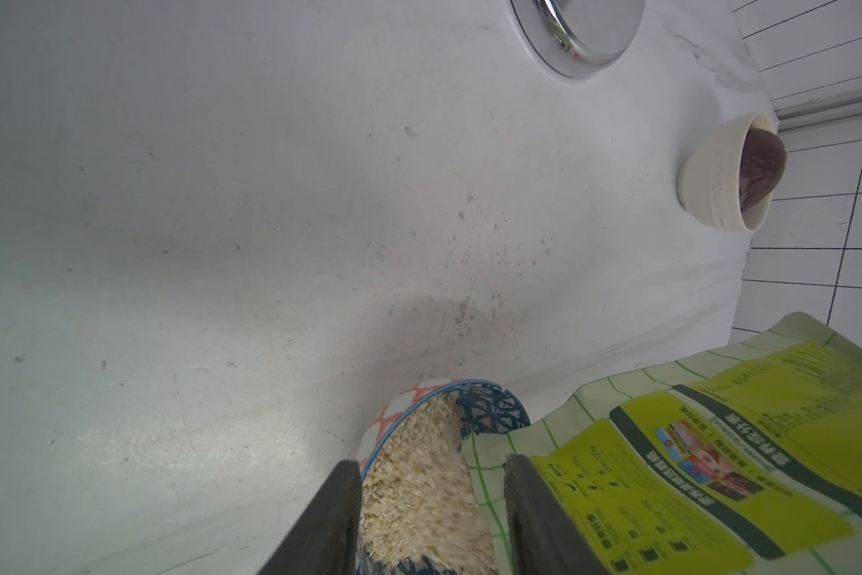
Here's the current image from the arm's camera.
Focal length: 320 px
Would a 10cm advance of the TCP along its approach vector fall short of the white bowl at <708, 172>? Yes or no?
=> yes
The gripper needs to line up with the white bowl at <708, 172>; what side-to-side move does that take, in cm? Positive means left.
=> -29
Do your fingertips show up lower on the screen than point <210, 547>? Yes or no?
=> no
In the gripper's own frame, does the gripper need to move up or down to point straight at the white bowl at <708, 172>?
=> up
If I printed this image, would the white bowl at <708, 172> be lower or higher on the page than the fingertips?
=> higher
